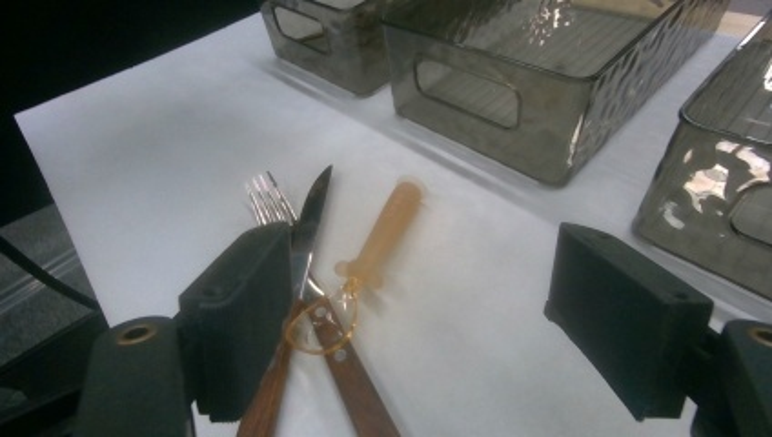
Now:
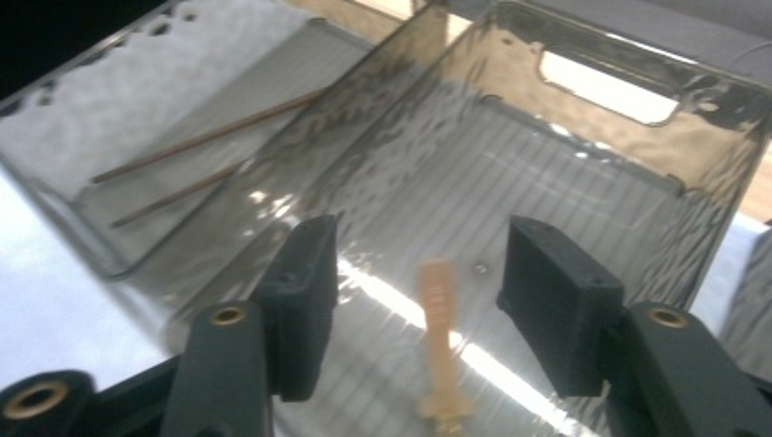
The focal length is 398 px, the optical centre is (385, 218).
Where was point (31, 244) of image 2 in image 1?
[246, 73]
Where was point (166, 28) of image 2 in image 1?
out of view
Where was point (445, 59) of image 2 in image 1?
out of view
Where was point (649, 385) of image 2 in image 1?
on the gripper
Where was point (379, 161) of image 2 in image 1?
out of view
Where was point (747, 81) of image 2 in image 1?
out of view
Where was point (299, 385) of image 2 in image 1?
on the gripper
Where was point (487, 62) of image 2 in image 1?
out of view
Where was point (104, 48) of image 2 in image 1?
out of view
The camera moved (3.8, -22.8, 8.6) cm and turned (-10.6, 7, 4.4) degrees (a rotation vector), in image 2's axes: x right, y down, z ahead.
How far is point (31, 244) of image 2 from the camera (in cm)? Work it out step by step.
Same point in image 1: (246, 73)
Lens distortion: small
Without the rotation = (246, 73) rotated by (10.6, -7, -4.4) degrees = (157, -14)
Disparity in y = -14 − 244 = -258 px
Pixels from centre = -14 − 218 = -232 px
Depth = (focal length × move down − pixels from centre × move ahead) ÷ disparity = (398 × (-22.8) − (-232) × 8.6) ÷ (-258) = (-9074.4 − (-1995.2)) ÷ (-258) = -7079.2 ÷ (-258) = 27.4 cm
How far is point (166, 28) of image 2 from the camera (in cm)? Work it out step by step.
Same point in image 1: out of view, so can't triangulate
Depth ≈ 27.3 cm
